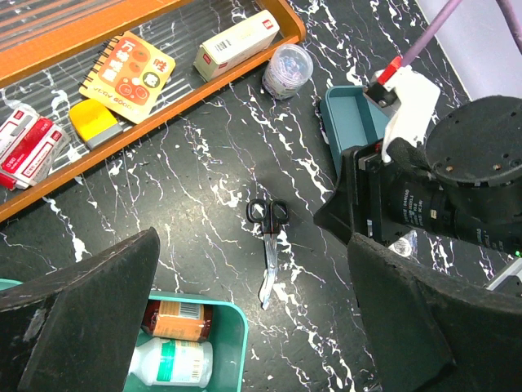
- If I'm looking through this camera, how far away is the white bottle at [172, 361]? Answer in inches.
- 12.7 in
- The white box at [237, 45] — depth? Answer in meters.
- 0.408 m
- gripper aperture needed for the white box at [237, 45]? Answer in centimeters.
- 4.7 cm
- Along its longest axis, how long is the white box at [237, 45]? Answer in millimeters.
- 126 mm
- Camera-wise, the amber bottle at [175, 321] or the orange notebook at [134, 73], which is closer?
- the amber bottle
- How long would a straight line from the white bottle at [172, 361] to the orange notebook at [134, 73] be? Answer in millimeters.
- 338 mm
